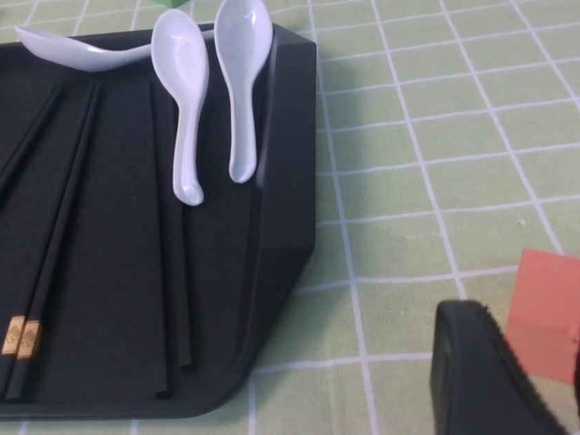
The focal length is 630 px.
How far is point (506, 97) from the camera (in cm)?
39.2
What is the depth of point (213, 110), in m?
0.42
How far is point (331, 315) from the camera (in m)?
0.30
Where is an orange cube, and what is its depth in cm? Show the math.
Position in the image: (561, 279)
Edges: (549, 378), (574, 258)
Span in the image = sqrt((574 - 549)^2 + (378 - 258)^2) = 123 px
Actual span: about 4.9 cm
Distance = focal length * actual span / span in the image = 630 * 4.9 / 123 = 25.1 cm
